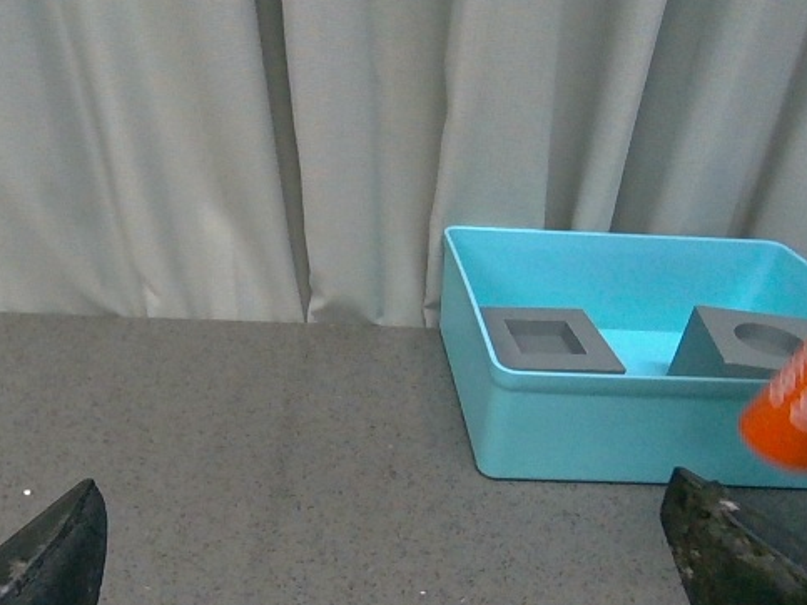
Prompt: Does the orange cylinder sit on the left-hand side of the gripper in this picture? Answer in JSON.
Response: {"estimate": false}

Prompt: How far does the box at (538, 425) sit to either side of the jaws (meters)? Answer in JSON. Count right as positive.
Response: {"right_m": 0.143}

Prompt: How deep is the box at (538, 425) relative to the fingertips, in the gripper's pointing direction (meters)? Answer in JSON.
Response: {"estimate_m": 0.295}

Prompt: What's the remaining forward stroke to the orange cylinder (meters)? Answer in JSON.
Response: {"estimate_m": 0.179}

